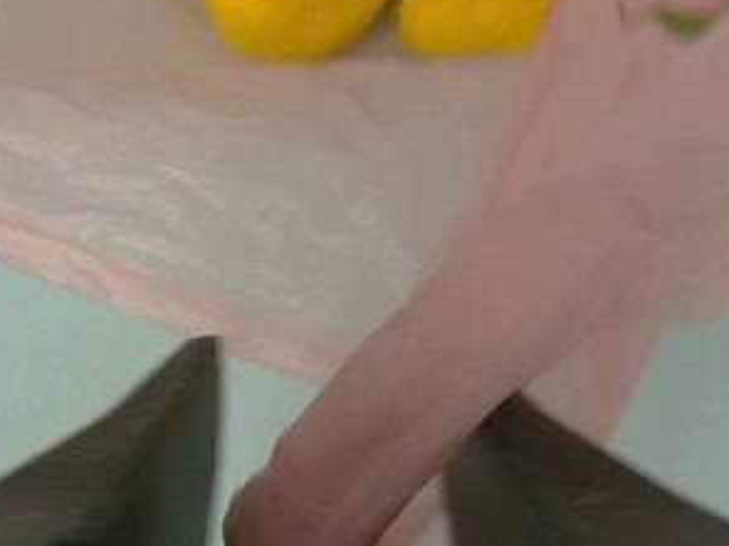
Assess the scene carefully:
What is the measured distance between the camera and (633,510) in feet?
0.281

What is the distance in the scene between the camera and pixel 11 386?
0.405 meters

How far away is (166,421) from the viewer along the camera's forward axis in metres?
0.109

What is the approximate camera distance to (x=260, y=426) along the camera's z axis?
1.270ft

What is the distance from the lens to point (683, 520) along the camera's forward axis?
3.30 inches

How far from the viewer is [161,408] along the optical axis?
114 millimetres

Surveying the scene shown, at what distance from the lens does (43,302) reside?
1.344ft

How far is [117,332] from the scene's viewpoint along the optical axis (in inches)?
15.90

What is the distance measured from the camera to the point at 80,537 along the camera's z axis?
77mm
